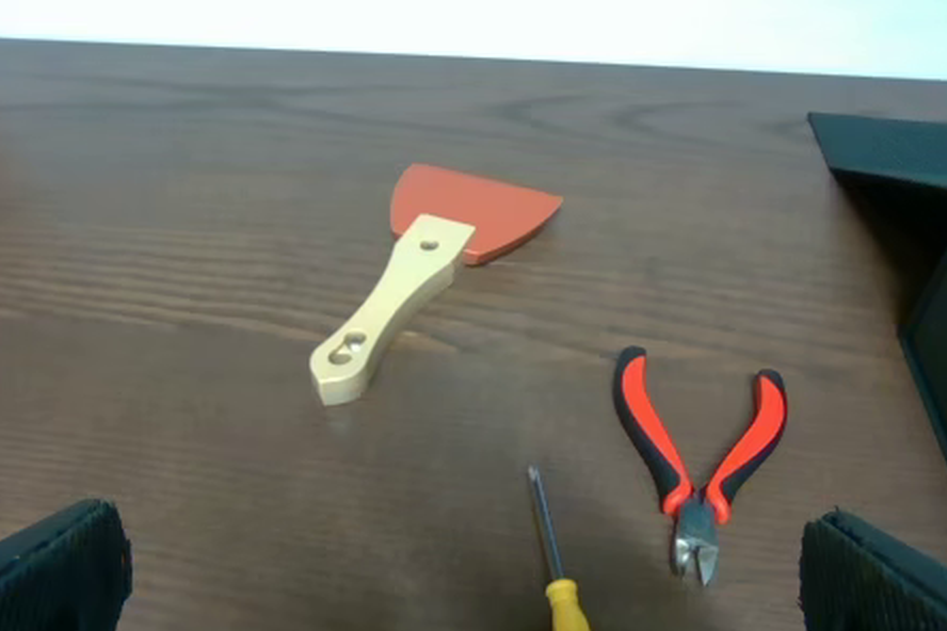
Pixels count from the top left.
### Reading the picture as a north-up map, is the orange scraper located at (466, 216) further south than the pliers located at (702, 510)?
no

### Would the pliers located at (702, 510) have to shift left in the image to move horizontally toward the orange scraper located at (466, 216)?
yes

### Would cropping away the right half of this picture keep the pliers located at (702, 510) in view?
no

